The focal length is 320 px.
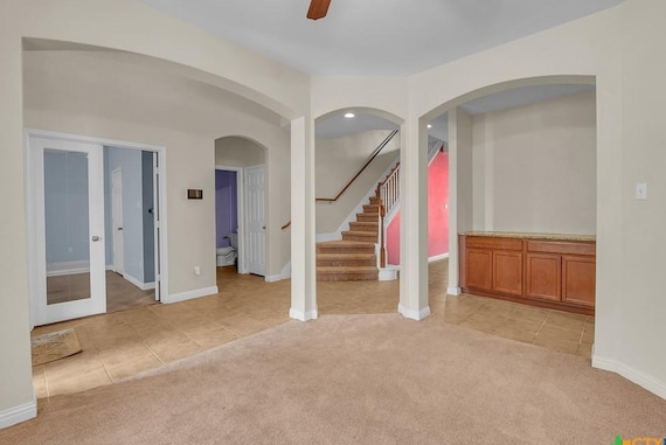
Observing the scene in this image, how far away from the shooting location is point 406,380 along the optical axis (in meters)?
2.34

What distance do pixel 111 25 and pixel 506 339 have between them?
416 cm

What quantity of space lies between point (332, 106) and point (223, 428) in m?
3.16

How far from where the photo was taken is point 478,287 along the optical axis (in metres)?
4.60

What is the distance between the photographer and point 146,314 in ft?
12.8

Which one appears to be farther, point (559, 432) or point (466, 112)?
point (466, 112)

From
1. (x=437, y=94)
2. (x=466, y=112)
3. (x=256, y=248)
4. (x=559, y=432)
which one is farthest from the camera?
(x=256, y=248)

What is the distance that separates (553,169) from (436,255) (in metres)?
3.86

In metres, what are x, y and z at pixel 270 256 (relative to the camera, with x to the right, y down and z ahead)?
(-1.10, 0.59, 5.67)

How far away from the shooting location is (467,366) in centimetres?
255

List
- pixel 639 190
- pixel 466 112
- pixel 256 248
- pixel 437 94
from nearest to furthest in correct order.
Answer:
pixel 639 190
pixel 437 94
pixel 466 112
pixel 256 248

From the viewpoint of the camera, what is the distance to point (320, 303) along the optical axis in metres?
4.35

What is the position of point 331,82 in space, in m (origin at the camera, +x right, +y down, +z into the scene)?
(-0.02, -1.61, 3.68)

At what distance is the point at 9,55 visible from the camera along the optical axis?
6.15 ft

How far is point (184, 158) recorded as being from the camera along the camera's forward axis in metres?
4.48

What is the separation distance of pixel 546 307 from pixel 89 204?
5718mm

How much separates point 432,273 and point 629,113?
4.36 m

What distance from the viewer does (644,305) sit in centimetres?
226

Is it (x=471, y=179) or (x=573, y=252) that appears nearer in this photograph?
(x=573, y=252)

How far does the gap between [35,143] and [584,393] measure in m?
5.41

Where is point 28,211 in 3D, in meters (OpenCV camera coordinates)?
(-3.14, -0.11, 3.35)

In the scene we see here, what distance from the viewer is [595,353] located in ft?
8.32
